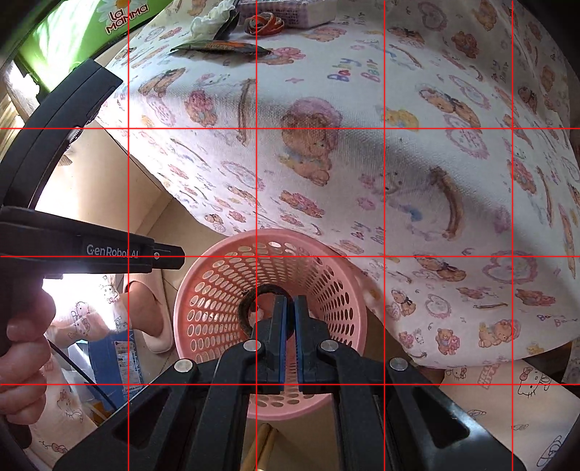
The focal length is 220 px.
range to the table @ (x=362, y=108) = 7.1 centimetres
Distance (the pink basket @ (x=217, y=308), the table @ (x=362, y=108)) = 35.8 centimetres
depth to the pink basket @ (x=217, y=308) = 35.3 centimetres
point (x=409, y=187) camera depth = 7.1 centimetres
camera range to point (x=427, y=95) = 7.7 centimetres
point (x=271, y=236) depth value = 28.5 centimetres
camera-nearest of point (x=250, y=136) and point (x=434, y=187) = Point (x=434, y=187)
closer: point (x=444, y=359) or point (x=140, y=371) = Point (x=444, y=359)
